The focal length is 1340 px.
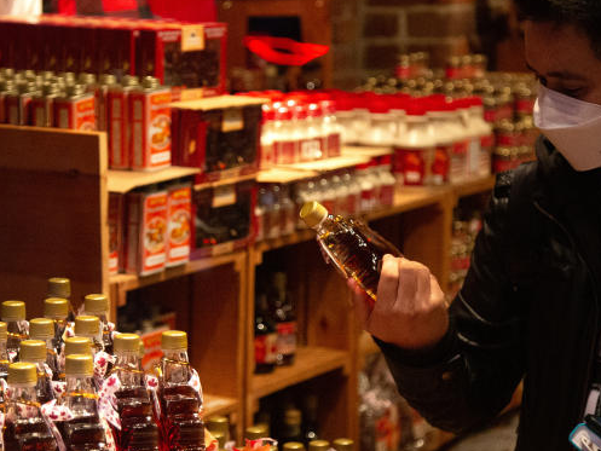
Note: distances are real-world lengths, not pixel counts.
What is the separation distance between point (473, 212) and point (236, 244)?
1583 millimetres

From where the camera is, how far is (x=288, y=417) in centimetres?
367

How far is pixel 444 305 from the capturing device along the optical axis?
2186mm

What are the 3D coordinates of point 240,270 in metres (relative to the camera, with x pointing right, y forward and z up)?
(-0.15, 3.43, -0.11)

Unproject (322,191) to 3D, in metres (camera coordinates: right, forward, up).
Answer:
(0.06, 3.70, 0.09)

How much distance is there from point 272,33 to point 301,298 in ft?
4.72

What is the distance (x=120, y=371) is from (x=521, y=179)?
2.77 feet

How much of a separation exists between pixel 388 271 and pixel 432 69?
3.60 metres

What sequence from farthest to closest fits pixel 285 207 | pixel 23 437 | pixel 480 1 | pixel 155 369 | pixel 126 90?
pixel 480 1
pixel 285 207
pixel 126 90
pixel 155 369
pixel 23 437

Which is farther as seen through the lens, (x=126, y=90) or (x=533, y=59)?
(x=126, y=90)

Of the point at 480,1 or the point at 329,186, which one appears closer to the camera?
the point at 329,186

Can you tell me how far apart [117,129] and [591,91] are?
3.85 feet

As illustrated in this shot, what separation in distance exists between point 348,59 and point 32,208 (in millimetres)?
3125

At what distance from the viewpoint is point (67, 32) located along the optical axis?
3.12 meters

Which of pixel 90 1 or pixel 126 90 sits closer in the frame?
pixel 126 90

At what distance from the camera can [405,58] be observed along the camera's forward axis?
522 centimetres

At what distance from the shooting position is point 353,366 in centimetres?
403

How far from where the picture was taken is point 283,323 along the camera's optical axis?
3801 millimetres

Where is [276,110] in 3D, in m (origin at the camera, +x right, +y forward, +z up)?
(-0.07, 3.61, 0.31)

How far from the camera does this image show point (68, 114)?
2717 mm

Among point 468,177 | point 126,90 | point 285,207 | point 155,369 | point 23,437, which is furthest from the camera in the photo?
point 468,177

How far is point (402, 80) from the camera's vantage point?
5.00 metres

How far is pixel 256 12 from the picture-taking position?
16.7ft
